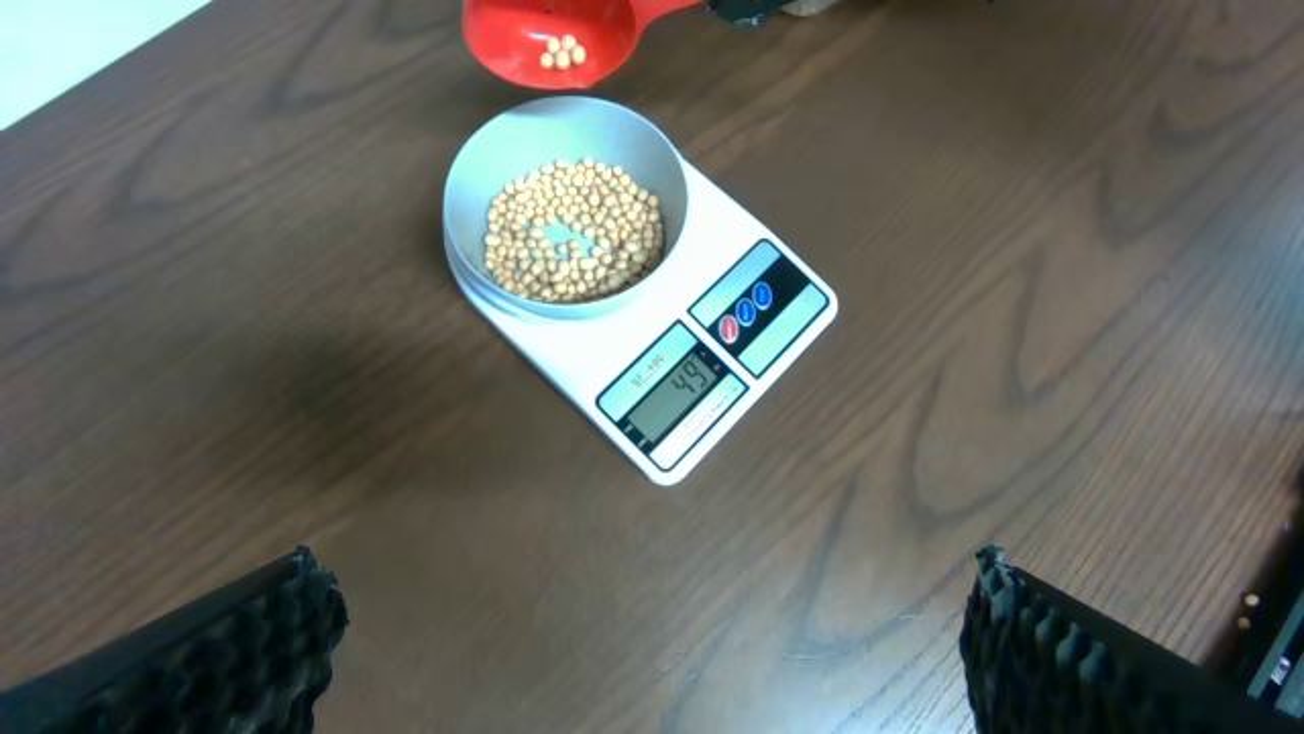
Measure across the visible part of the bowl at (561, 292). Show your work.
Physical size ≈ 12.0 cm
Opposite edges: (445, 206), (685, 206)
Size in pixels = 685 - 445 = 240 px
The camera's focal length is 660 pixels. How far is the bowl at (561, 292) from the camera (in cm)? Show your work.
Depth = focal length · physical size / size in pixels = 660 · 12.0 / 240 = 33.0 cm
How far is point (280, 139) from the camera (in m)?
0.423
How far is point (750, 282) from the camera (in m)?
0.383
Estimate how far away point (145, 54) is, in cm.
44.0
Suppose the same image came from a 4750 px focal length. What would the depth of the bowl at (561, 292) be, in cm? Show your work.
Depth = focal length · physical size / size in pixels = 4750 · 12.0 / 240 = 237.5 cm
